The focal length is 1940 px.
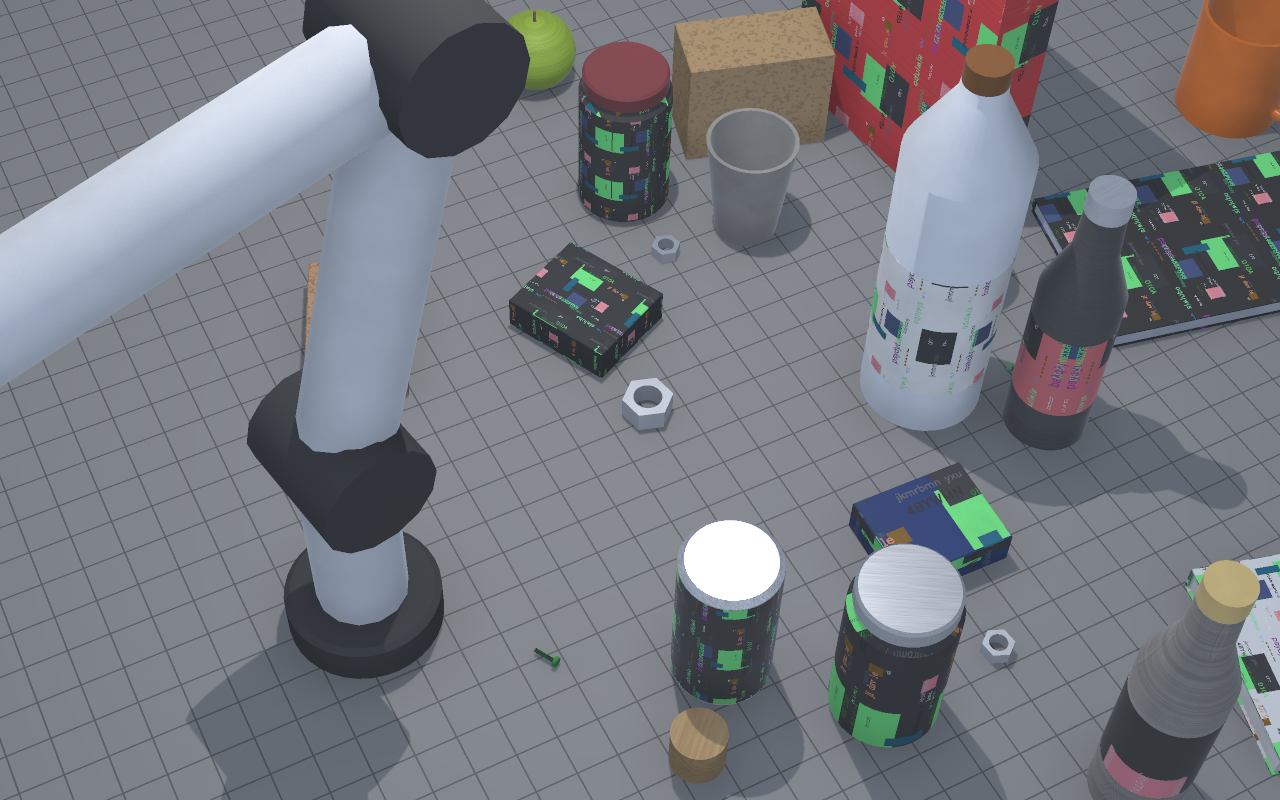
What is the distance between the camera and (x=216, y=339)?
142.3 centimetres

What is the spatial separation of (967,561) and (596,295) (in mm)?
336

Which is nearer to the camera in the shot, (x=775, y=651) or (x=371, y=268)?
(x=371, y=268)

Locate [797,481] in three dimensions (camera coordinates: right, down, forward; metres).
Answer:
(0.110, 0.057, 1.356)

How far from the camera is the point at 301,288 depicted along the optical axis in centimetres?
145.6

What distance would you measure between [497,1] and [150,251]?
818 mm

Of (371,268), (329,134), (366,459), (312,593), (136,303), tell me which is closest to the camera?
(329,134)

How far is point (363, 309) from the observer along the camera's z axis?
1.029 metres

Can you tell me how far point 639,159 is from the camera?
4.750 feet

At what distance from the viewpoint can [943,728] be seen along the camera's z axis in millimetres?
1237

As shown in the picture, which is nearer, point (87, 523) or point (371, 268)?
point (371, 268)

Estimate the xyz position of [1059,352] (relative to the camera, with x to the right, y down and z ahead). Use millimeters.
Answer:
(281, -32, 1297)

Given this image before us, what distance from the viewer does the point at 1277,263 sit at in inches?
58.14

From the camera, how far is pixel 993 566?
1315mm

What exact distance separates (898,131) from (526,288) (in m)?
0.327

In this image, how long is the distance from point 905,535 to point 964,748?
150mm

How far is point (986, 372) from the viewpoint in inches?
55.94
